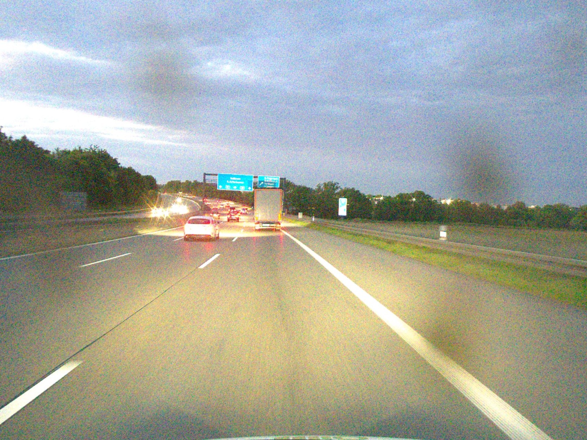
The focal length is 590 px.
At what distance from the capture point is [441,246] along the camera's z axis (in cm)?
2119

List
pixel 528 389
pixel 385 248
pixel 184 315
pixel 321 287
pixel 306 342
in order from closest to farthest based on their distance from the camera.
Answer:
pixel 528 389, pixel 306 342, pixel 184 315, pixel 321 287, pixel 385 248

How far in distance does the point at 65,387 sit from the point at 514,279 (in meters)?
11.0

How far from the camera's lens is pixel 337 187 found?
2177 inches

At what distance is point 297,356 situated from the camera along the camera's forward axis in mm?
6567

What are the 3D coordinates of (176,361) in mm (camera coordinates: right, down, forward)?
(-1252, 1445, 6337)

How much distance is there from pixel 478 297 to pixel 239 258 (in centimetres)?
1147

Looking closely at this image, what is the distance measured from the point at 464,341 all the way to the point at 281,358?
2.41m

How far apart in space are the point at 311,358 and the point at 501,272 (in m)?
9.59

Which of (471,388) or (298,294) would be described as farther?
(298,294)

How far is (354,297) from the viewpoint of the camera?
11267 mm

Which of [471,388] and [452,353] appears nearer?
[471,388]

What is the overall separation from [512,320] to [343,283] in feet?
17.5

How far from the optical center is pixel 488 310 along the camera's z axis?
10018 mm

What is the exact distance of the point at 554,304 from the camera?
420 inches

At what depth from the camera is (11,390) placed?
204 inches

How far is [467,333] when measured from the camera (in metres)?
7.93

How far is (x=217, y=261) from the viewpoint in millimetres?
19622

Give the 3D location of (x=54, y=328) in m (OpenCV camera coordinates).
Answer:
(-3.23, 1.40, 7.99)

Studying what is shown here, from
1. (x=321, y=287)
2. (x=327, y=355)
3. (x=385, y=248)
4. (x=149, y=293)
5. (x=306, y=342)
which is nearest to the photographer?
(x=327, y=355)

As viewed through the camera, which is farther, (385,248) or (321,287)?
(385,248)

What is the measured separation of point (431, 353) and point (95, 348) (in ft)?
12.6

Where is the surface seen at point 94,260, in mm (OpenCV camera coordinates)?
(-6769, 1304, 20092)
